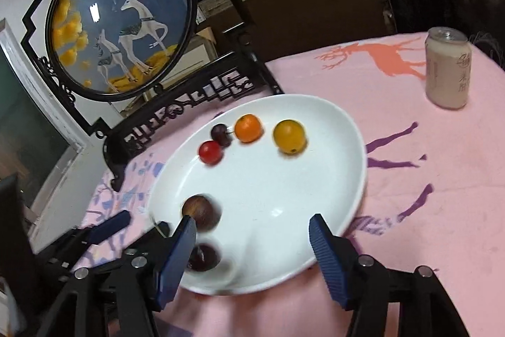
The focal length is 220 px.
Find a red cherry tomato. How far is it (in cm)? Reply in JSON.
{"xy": [210, 153], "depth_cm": 27.8}
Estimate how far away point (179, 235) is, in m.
0.10
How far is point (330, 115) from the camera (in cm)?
22.2
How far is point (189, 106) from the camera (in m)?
0.39
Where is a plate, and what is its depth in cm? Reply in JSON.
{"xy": [267, 193], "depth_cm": 22.1}
